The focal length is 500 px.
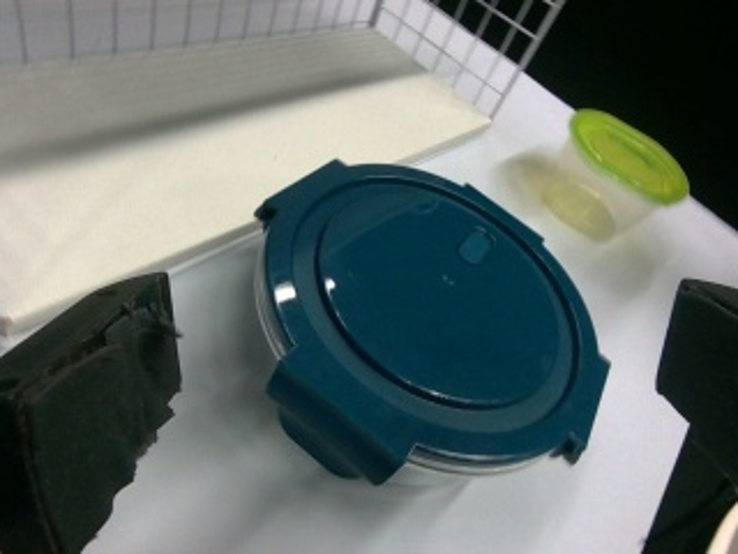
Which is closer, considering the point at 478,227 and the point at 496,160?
the point at 478,227

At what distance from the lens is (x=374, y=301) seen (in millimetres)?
184

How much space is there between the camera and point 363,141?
13.86 inches

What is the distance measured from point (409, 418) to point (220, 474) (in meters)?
0.085

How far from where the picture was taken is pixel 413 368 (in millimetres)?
171

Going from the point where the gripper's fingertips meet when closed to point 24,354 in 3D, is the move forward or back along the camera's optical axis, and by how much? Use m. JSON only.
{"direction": "back", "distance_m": 0.050}

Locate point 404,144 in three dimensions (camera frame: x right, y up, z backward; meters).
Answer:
(0.026, 0.097, -0.368)

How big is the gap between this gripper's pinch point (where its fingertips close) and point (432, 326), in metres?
0.076

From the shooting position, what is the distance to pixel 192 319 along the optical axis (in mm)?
231

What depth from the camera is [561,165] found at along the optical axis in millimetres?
389

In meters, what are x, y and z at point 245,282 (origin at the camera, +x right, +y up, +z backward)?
(-0.063, -0.003, -0.256)

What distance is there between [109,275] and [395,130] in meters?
0.234

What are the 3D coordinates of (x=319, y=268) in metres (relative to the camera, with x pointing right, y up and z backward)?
(-0.018, 0.003, -0.184)

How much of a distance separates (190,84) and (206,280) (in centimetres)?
15.1

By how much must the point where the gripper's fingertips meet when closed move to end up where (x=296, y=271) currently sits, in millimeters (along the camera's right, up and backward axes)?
(-36, 10, -69)

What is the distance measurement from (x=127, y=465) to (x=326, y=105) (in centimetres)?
33.0

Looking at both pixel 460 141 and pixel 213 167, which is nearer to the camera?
pixel 213 167

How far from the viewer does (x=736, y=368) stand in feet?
0.239

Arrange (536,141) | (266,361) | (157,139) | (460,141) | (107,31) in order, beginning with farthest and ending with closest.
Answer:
(536,141) → (460,141) → (107,31) → (157,139) → (266,361)

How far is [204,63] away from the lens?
34.4cm

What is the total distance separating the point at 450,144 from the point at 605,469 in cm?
26.2

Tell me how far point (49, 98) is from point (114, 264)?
12.1cm

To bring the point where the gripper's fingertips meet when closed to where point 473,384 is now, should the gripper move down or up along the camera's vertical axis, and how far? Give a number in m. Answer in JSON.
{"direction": "down", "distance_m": 0.030}

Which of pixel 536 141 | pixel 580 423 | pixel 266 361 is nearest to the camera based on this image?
pixel 580 423

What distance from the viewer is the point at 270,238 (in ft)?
0.614

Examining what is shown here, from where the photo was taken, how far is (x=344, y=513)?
0.657 ft
